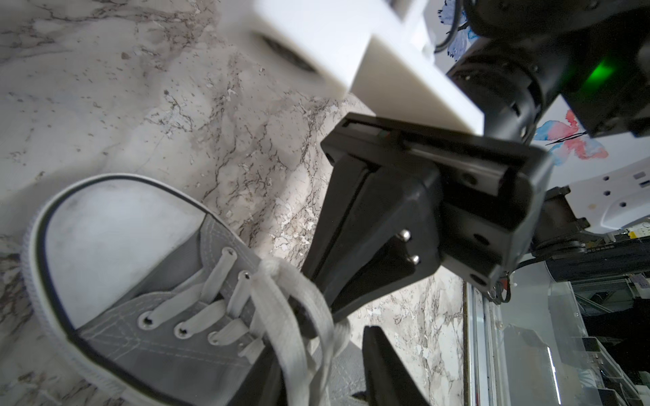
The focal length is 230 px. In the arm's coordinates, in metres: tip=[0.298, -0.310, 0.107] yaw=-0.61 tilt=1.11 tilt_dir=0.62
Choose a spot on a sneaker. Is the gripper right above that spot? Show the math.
Sneaker: pixel (161, 306)
Going straight down, the gripper lands at: (255, 342)
Gap right in the image: about -0.062 m
Gap up in the image: about 0.013 m
Image right, in the arm's axes = (cos(yaw), sin(yaw)) = (cos(-0.61), sin(-0.61)) = (0.820, -0.573)
Image up, in the arm's axes = (-sin(yaw), cos(yaw)) = (0.573, 0.820)
Move = gap right * image right + gap up * image up = -0.062 * (0.820, -0.573) + 0.013 * (0.573, 0.820) = (-0.043, 0.046) m
New position = tip + move = (0.298, -0.310) + (-0.043, 0.046) = (0.255, -0.264) m
Length of the move = sqrt((-0.043)^2 + 0.046^2) = 0.063 m
Lined up (within 0.02 m)? 0.063 >= 0.02, so no
